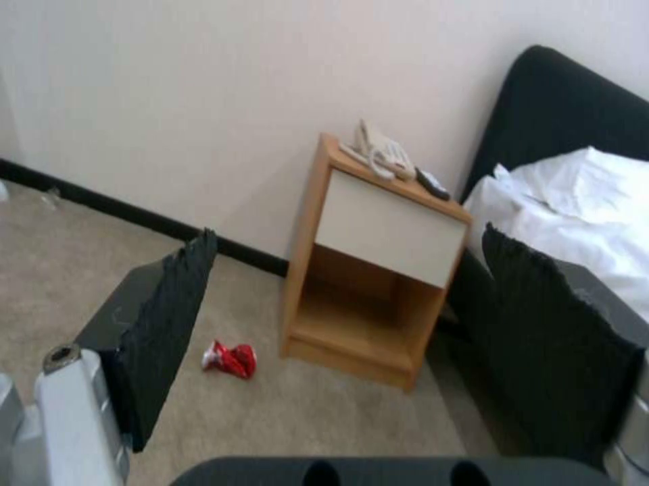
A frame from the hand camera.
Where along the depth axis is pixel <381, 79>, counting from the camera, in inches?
around 40.9 inches
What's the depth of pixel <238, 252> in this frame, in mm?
around 1183 millimetres
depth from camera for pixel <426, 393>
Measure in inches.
around 39.8 inches
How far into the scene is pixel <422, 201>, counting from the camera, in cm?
around 77.8 centimetres
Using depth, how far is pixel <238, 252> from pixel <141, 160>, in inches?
around 15.2 inches
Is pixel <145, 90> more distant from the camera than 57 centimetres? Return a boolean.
true
